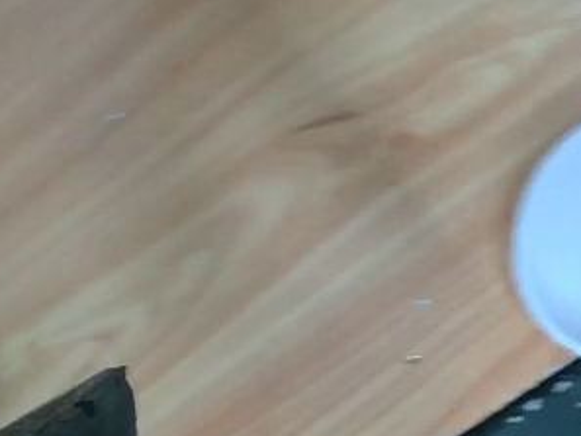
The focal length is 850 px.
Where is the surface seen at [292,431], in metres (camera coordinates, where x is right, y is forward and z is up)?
(0.001, 0.220, -0.056)

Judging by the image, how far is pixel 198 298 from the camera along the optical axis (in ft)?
0.681

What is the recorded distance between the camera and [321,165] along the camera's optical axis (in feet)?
0.638

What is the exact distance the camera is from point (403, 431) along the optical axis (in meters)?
0.220

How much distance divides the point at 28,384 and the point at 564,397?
138mm

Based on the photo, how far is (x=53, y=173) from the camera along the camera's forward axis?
7.77 inches

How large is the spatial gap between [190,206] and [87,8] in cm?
4.7

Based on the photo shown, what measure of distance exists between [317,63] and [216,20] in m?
0.023

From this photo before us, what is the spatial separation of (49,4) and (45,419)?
0.100 metres

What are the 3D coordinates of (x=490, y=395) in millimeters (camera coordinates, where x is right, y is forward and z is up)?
(52, 215, -47)

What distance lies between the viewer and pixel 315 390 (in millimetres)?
216

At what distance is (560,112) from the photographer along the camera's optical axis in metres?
0.188

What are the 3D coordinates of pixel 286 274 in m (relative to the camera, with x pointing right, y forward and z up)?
(-0.001, 0.204, -0.014)

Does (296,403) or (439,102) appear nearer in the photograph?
(439,102)

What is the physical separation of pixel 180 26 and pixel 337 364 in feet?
0.293

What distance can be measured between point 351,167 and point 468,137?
27mm

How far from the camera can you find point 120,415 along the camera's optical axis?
0.460ft

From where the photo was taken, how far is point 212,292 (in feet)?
0.678

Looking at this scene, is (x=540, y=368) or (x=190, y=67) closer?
(x=190, y=67)

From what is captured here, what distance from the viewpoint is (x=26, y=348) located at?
0.214 m

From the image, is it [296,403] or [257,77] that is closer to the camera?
[257,77]
